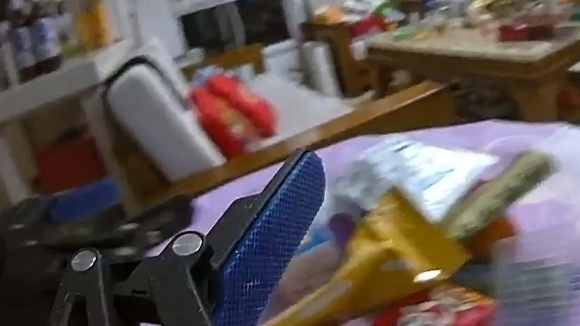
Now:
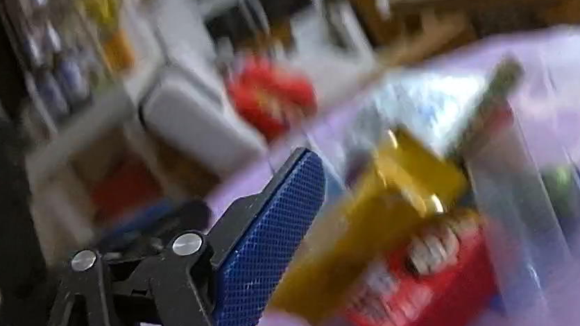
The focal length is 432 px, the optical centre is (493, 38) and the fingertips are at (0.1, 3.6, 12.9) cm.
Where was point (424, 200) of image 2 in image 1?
[419, 267]
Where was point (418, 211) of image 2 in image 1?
[411, 275]
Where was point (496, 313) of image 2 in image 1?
out of view
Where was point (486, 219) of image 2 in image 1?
[481, 297]
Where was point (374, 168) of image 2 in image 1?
[366, 222]
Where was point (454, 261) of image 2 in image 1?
out of view
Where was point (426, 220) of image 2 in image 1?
[419, 287]
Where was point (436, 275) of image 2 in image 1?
out of view
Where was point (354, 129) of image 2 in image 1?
[344, 178]
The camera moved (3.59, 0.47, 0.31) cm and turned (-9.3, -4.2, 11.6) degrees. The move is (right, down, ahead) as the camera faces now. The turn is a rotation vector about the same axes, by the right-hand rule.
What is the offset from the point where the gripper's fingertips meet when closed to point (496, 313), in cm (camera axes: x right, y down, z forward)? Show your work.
In image 1: out of view, so can't triangulate
Depth ~ 19.0 cm
Right of the camera ~ 0.2 cm
Down from the camera ~ 14.2 cm
Offset = (right, down, depth) - fingertips = (0.2, 14.2, 19.0) - (0.1, 3.6, 12.9) = (0.1, 10.6, 6.1) cm
Between the fingers? no
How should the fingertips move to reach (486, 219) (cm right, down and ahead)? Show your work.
In image 1: (481, 297)
Lens distortion: too large to triangulate
Depth ~ 18.8 cm
Right of the camera ~ -0.3 cm
Down from the camera ~ 8.4 cm
Offset = (right, down, depth) - fingertips = (-0.3, 8.4, 18.8) - (0.1, 3.6, 12.9) = (-0.4, 4.8, 5.9) cm
Between the fingers? no
